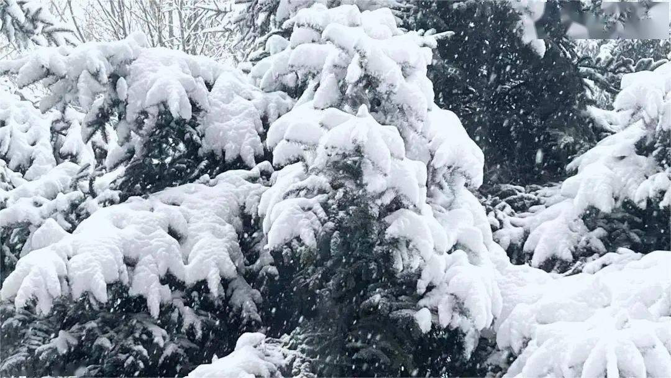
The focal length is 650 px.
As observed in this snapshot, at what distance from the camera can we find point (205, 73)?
13.9ft

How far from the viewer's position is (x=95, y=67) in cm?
364

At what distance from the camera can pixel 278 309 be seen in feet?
13.3

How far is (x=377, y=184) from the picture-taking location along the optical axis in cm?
307

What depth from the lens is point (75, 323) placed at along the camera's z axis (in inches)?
148

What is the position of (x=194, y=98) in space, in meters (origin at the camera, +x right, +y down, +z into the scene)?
(-0.87, -0.56, 4.02)

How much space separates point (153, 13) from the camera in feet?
47.9

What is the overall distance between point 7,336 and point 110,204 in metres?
0.98

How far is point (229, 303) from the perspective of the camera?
12.7ft

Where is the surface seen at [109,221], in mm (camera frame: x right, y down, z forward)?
(-1265, 179, 3623)

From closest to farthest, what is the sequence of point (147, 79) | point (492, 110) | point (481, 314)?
point (481, 314)
point (147, 79)
point (492, 110)

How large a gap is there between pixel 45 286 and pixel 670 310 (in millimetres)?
3016

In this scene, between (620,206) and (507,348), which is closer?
(507,348)

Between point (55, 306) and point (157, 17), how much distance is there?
11746 millimetres

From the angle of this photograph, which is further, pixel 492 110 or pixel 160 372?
pixel 492 110

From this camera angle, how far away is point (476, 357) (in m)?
3.73

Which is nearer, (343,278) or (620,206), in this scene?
(343,278)

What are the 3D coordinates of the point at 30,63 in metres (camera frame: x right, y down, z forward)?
(-1.70, -0.70, 3.63)

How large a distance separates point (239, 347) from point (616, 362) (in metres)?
1.77

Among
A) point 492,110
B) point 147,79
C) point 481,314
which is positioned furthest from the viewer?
point 492,110

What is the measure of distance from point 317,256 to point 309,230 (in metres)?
0.25

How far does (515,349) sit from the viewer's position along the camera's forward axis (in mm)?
3338

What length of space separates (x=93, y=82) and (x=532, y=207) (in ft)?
10.2
